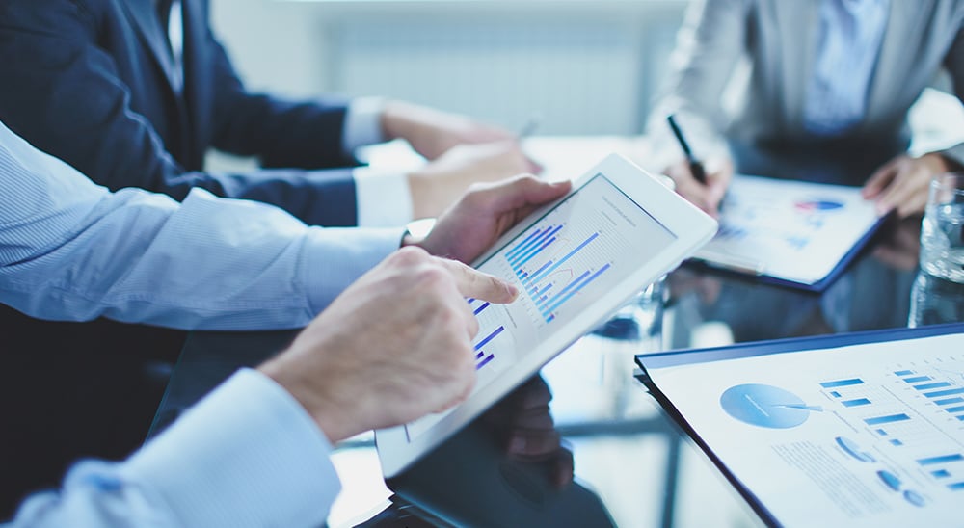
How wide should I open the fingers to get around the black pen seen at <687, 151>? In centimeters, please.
1.0 centimeters
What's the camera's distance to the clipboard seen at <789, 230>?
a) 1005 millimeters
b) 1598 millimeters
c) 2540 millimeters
a)
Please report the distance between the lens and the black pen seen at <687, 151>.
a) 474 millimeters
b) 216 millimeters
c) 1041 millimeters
c)
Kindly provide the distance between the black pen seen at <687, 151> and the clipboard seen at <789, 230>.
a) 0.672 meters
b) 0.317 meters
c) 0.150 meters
c)
